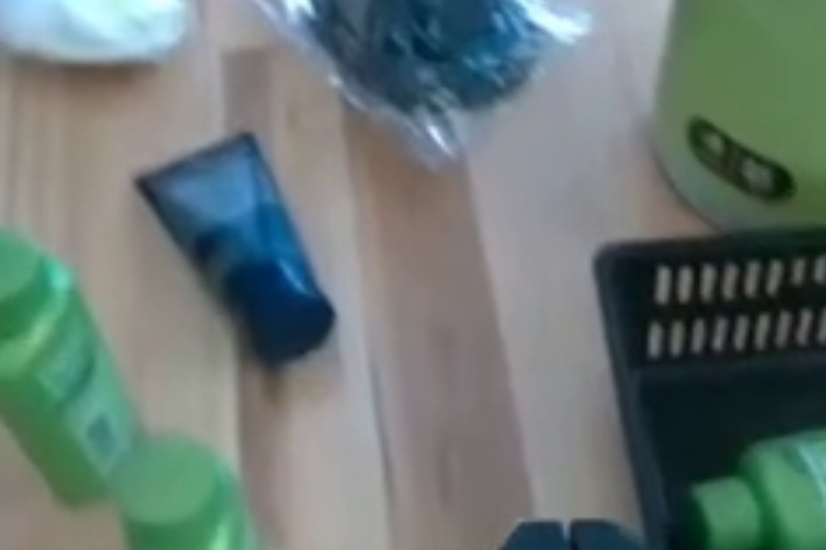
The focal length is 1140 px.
Q: If the packet seen at 432,36 and the cap seen at 166,485 traded places, would the cap seen at 166,485 end up to the left or right of the packet seen at 432,36?
A: Right
Q: Suppose a depth sensor read the cap seen at 166,485 as exactly as far away as the packet seen at 432,36, and the reading for the packet seen at 432,36 was accurate. Was the reading for the cap seen at 166,485 too low or too high?
A: Too high
Q: If this photo were rotated 90 degrees counterclockwise, would the cap seen at 166,485 be above or below the packet seen at 432,36?
A: Below
